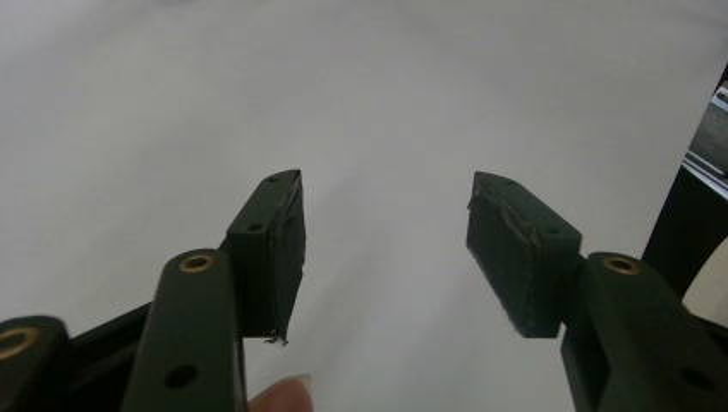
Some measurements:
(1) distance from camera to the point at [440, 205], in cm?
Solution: Approximately 18.7 cm.
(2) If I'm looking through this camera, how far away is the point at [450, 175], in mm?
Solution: Estimated at 196 mm.
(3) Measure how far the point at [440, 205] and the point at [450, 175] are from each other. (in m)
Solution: Roughly 0.019 m in a straight line.
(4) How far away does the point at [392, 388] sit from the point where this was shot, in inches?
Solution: Roughly 5.8 in from the viewpoint.
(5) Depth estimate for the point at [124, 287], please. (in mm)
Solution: Looks like 146 mm.
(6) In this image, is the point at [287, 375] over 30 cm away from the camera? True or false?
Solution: false
